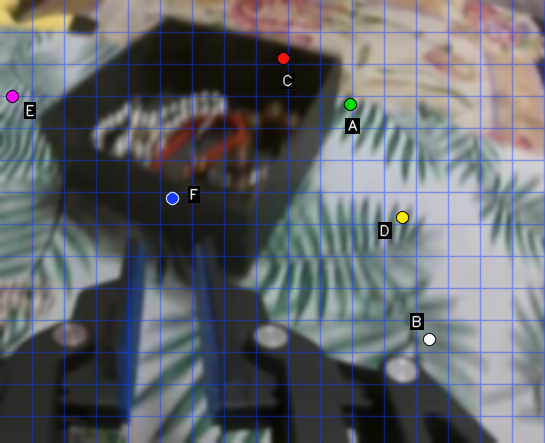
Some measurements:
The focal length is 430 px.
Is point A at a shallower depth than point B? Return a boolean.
False
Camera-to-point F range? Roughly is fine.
19 cm
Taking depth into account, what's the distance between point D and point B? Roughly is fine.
7 cm
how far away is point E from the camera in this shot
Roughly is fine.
29 cm
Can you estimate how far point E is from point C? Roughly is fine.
23 cm
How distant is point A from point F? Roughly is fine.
17 cm
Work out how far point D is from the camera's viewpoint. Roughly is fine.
24 cm
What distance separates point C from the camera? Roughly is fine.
25 cm
